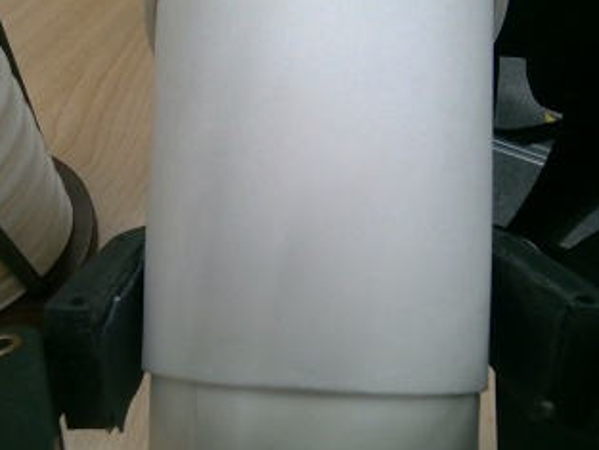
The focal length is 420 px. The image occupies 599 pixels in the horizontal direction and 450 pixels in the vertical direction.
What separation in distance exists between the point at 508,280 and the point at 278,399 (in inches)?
1.77

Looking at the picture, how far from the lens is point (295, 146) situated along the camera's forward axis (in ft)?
0.20

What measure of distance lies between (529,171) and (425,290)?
1.38 m

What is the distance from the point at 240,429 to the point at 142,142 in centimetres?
20.3

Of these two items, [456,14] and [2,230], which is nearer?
[456,14]

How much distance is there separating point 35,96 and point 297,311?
0.25 metres

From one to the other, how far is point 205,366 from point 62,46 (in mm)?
278

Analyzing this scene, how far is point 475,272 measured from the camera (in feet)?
0.23

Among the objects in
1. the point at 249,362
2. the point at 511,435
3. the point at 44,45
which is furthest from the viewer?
the point at 44,45

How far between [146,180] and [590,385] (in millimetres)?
203

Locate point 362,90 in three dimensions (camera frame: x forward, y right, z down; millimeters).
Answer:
(63, 9, -20)

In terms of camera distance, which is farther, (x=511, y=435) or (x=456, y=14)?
(x=511, y=435)

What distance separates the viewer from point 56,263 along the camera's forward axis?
16.9cm

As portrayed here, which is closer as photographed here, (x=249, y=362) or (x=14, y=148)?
(x=249, y=362)

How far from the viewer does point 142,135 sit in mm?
234

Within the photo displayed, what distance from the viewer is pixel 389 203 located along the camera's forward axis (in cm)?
6.3

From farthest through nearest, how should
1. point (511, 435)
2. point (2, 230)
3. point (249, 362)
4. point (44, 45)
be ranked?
1. point (44, 45)
2. point (511, 435)
3. point (2, 230)
4. point (249, 362)

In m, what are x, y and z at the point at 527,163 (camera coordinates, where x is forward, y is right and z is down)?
(1.293, 0.677, -0.183)

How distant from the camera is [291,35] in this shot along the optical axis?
6.4 cm

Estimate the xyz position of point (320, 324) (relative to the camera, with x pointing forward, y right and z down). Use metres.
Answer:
(0.060, 0.003, 0.014)

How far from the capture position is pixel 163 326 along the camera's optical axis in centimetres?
6.7

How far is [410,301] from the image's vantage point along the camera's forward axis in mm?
63

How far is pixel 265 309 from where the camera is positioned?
61 millimetres
